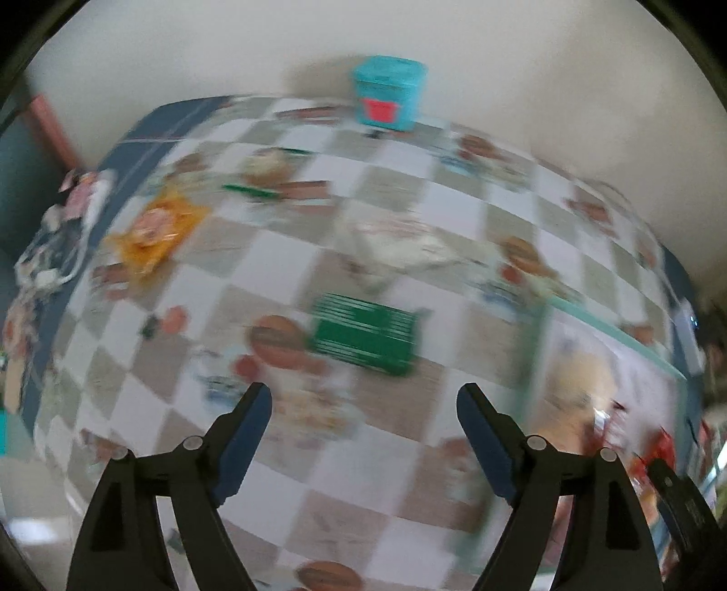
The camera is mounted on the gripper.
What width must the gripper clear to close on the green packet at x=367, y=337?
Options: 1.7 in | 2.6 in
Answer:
1.7 in
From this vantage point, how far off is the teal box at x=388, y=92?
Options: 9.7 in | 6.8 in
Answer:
9.7 in
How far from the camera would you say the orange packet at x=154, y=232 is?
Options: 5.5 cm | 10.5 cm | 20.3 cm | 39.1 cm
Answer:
20.3 cm
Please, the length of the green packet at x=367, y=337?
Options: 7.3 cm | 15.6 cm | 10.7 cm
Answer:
7.3 cm
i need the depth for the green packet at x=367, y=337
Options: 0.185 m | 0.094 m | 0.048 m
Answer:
0.185 m
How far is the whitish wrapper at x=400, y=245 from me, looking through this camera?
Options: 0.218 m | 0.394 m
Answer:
0.218 m
